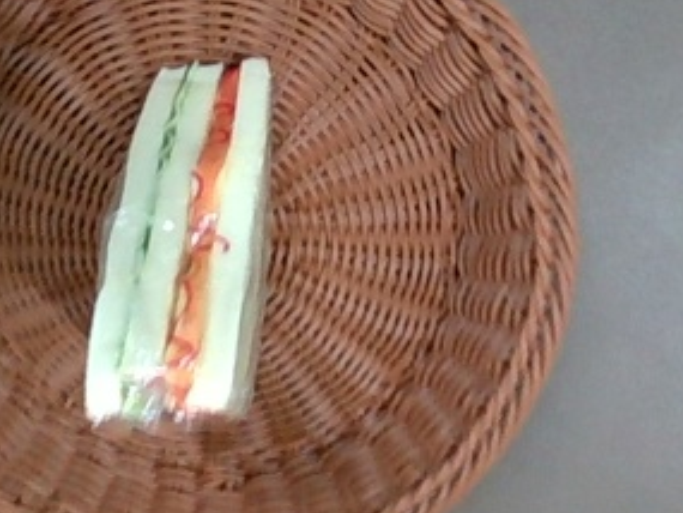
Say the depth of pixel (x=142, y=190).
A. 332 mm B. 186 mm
A. 332 mm
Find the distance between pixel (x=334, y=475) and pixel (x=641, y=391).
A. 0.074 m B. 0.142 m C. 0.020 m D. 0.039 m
B. 0.142 m
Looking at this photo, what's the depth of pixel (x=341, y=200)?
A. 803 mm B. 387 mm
B. 387 mm
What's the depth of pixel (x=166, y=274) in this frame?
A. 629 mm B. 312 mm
B. 312 mm
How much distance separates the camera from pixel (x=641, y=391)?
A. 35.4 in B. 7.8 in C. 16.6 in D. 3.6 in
C. 16.6 in
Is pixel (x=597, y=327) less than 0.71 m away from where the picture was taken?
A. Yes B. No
A. Yes
